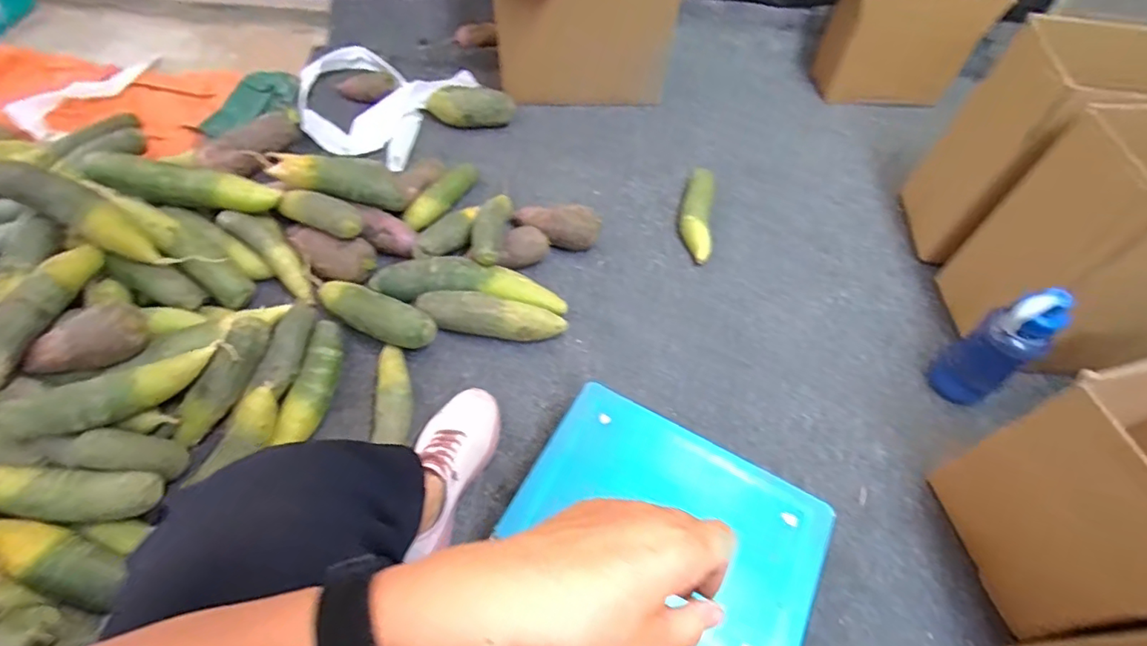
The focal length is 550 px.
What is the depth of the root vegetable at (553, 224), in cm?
92.3
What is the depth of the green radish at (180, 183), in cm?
83.4
